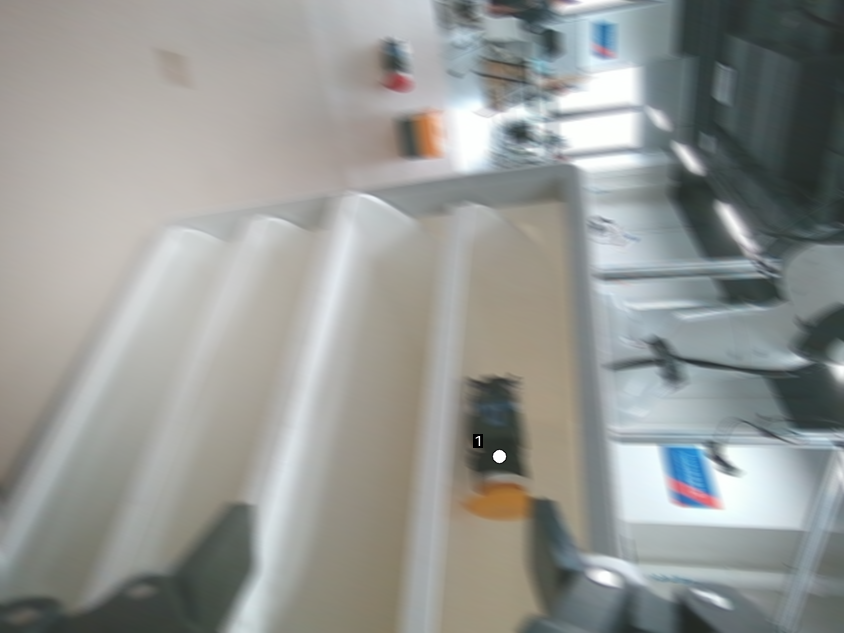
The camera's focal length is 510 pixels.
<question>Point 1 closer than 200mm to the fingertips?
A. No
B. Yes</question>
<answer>B</answer>
